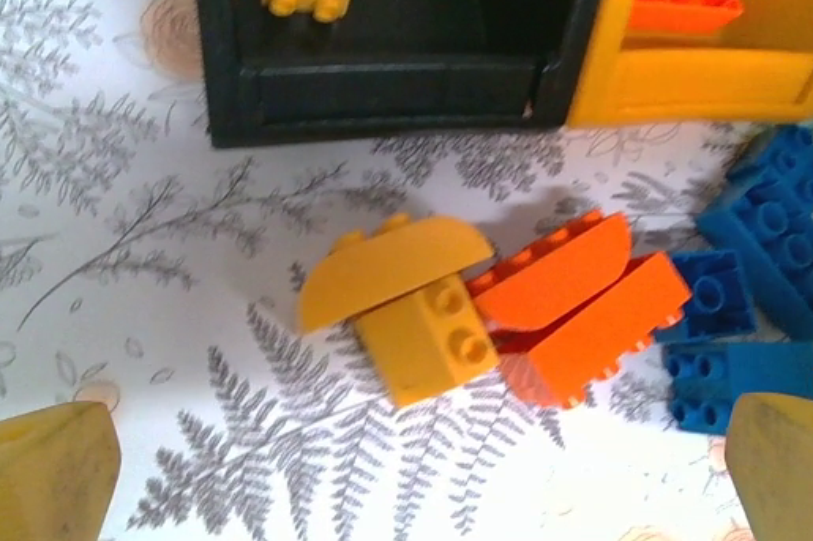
Q1. Which vertical way does the arm shift, in its camera's picture, to aim straight at the orange-yellow bin located at x=722, y=82?
A1. Up.

Q2. How far are the pincers' tips from the black bin located at x=373, y=104? [mm]
A2. 119 millimetres.

Q3. How far apart sideways are the gripper tips and the orange-yellow bin located at x=722, y=82, and in what direction? [mm]
A3. Right by 114 millimetres.

Q4. Estimate how much forward motion is left before the fingertips come level with the orange-yellow bin located at x=722, y=82. [mm]
A4. 154 millimetres.

